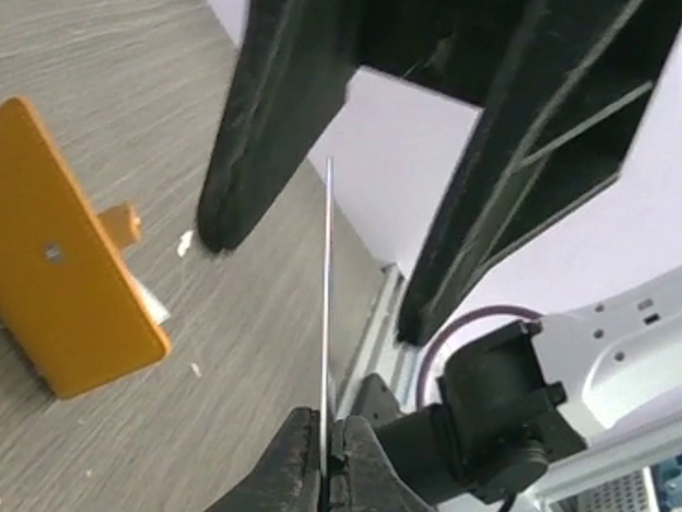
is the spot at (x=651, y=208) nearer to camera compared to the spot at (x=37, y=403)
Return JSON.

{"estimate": false}

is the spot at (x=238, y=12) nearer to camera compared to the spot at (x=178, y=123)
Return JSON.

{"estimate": false}

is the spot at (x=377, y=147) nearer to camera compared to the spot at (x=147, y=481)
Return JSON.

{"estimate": false}

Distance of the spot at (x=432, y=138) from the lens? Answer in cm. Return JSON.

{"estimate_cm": 75.0}

